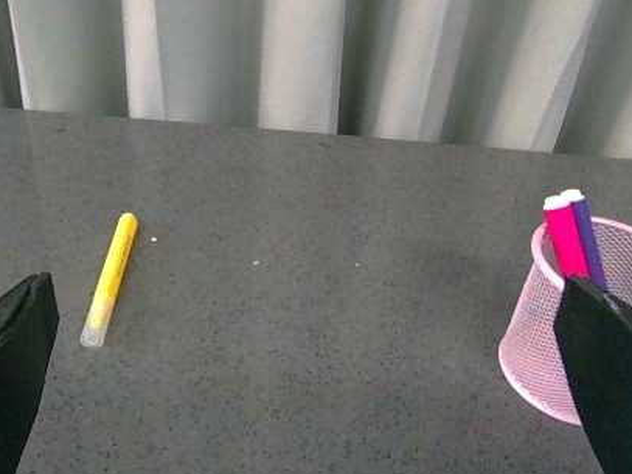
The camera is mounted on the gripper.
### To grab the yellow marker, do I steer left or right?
left

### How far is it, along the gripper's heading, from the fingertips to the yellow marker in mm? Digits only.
274

